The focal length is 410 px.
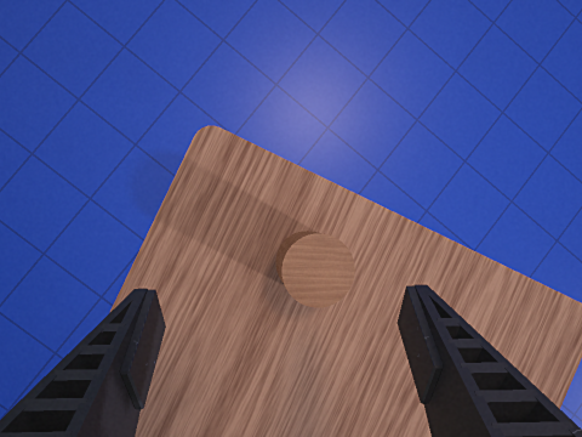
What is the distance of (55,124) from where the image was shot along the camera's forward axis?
19.5cm

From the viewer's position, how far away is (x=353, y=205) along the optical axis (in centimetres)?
21.1

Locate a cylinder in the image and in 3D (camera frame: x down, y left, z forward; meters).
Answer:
(315, 268), at (0.021, -0.011, 0.174)

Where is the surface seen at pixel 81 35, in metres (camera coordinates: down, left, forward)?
(-0.088, 0.100, 0.196)

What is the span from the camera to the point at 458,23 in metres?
0.217

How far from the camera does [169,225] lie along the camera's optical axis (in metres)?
0.200

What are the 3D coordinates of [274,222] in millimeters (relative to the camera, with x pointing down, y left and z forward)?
(2, 8, 206)

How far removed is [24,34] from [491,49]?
23.5 centimetres

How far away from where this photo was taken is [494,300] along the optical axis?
0.220 m

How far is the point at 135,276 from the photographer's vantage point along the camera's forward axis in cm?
19.9

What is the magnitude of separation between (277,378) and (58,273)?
0.386ft

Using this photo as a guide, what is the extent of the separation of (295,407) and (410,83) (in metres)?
0.177

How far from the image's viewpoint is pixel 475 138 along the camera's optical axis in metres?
0.219

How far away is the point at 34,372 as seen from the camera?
19.4 centimetres

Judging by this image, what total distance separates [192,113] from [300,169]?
0.060 m
